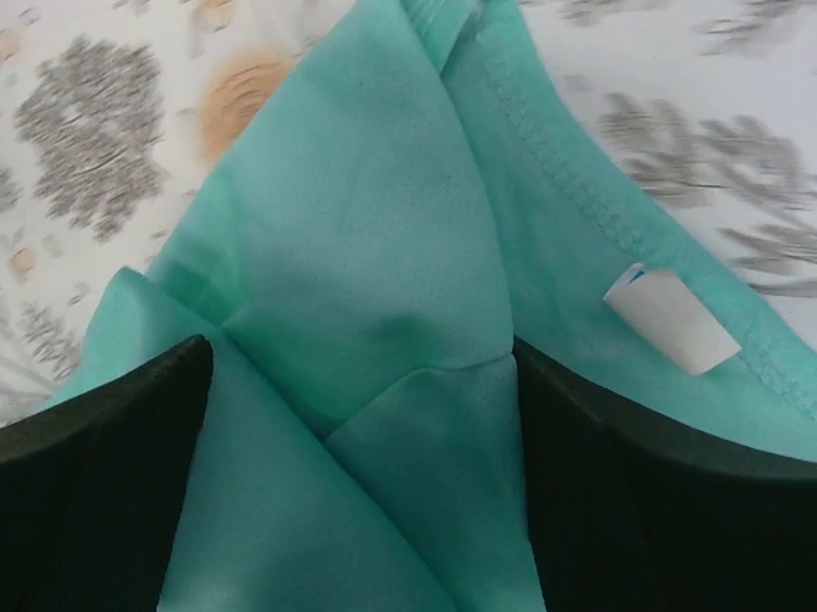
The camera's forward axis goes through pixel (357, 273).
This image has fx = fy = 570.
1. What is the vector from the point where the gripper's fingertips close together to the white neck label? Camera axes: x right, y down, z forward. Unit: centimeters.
(7.0, -1.3, -1.9)
